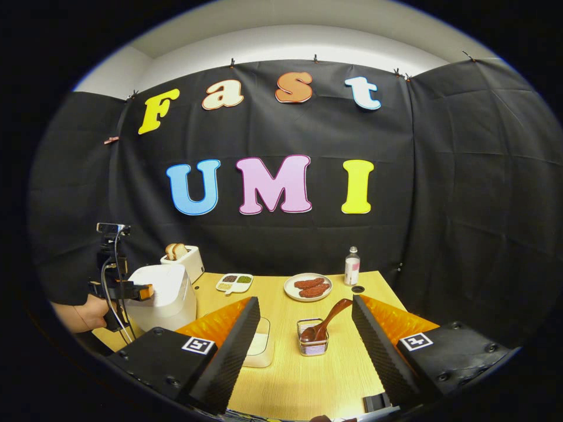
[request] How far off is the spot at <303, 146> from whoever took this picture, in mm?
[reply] 869 millimetres, roughly.
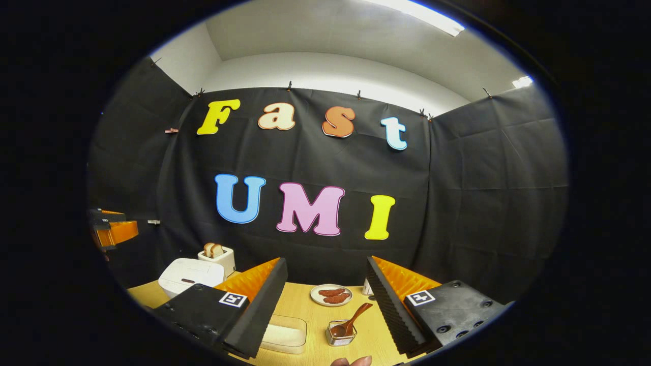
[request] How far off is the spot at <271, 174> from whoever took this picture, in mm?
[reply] 891 millimetres, roughly.
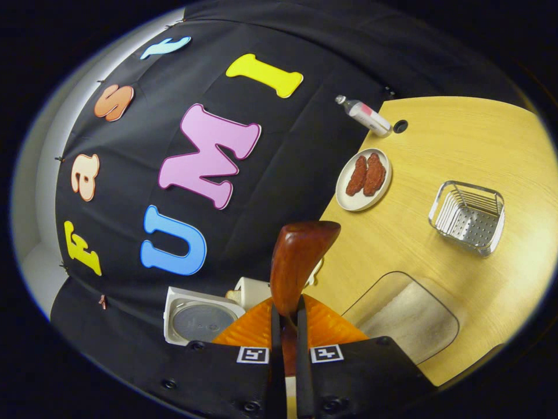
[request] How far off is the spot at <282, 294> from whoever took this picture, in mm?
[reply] 99 millimetres, roughly.
